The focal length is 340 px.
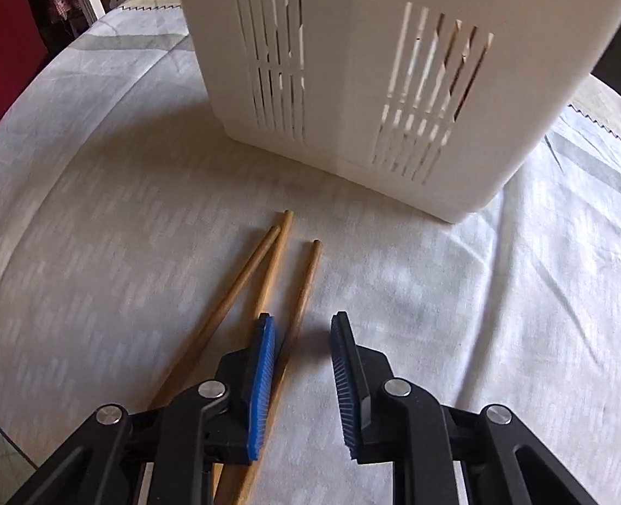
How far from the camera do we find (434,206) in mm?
138

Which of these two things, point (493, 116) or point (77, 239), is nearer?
point (493, 116)

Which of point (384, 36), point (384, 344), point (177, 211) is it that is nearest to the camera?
point (384, 36)

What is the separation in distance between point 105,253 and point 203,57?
0.10 meters

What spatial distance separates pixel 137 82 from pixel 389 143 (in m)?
0.18

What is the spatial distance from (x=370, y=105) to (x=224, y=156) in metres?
0.08

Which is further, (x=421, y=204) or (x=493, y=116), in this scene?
(x=421, y=204)

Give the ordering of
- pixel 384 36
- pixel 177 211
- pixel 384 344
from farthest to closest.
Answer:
pixel 177 211, pixel 384 344, pixel 384 36

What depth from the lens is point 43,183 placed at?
154 millimetres

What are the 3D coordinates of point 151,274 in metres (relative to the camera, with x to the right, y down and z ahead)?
(-0.069, 0.010, 0.135)

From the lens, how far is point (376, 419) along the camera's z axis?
7.2cm

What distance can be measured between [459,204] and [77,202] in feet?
0.62

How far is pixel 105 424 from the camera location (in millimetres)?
59

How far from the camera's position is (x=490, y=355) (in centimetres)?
12.3

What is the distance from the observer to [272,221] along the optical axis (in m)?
0.14

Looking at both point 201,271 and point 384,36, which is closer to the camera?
point 384,36

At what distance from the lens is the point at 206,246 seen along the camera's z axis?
140mm

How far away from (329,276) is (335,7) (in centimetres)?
9.8

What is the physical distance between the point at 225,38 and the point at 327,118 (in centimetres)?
4.9

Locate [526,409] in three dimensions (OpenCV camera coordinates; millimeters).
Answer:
(94, 68, 113)

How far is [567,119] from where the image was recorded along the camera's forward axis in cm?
18.1

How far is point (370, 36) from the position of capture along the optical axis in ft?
0.26

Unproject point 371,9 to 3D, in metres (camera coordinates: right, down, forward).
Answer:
(0.017, -0.063, 0.069)
